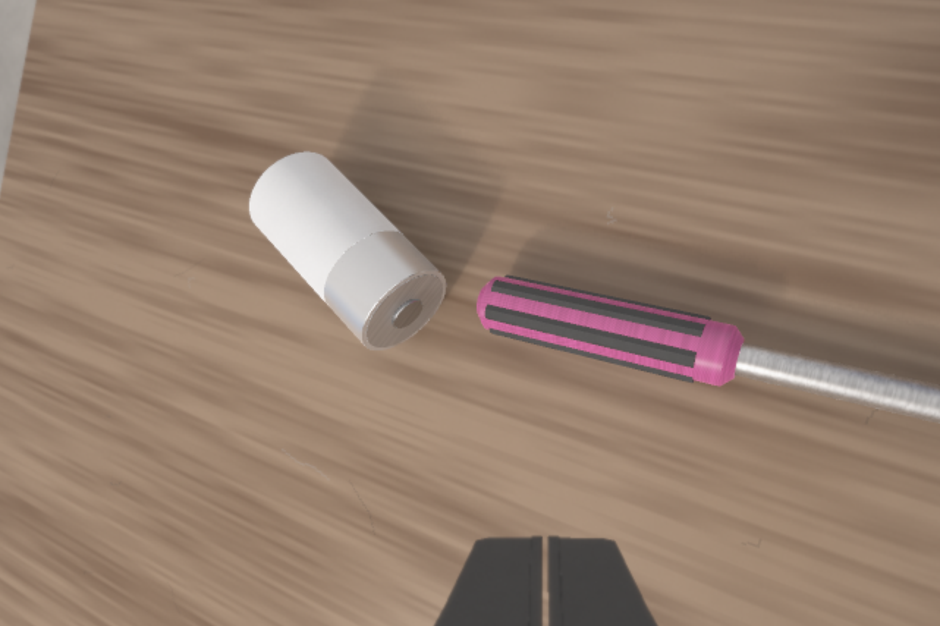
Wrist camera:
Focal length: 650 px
(1) How far is the battery from the end effector fingertips?
Solution: Approximately 13.5 centimeters.
(2) Compute the distance along the gripper's forward axis from the finger tips to the screwdriver.
Solution: Roughly 8.6 centimeters.
(3) On the wrist camera, does the arm need to shift up or down to be pointed dead at the spot at (729, 585)?
Solution: Down from the camera's view.
